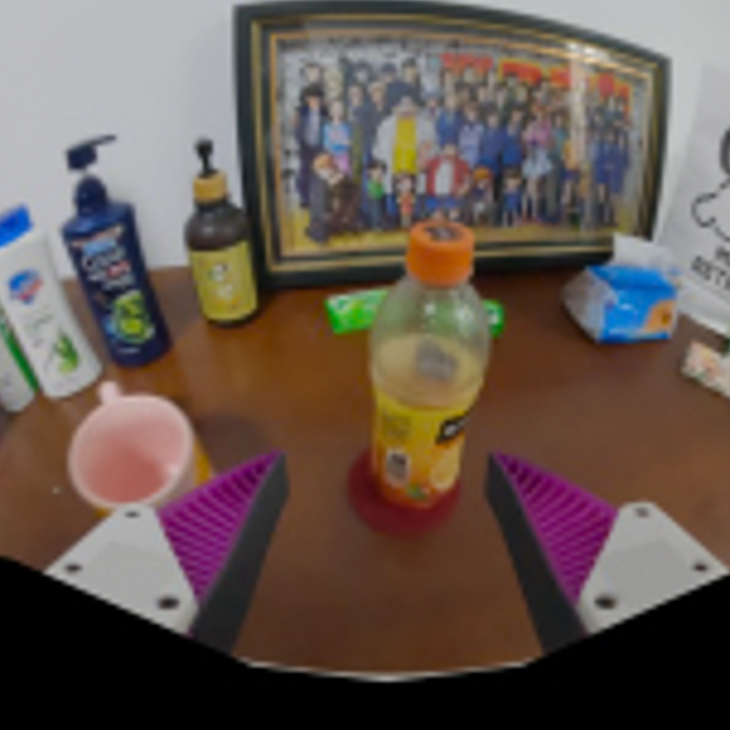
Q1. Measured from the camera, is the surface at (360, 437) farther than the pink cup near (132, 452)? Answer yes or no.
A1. Yes

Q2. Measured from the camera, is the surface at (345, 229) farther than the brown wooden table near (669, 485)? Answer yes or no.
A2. Yes

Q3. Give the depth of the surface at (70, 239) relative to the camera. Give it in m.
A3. 0.306 m

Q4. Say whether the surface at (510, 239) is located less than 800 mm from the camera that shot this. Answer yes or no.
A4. Yes

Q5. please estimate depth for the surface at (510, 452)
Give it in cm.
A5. 35.1 cm

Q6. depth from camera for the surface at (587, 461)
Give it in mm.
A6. 333 mm

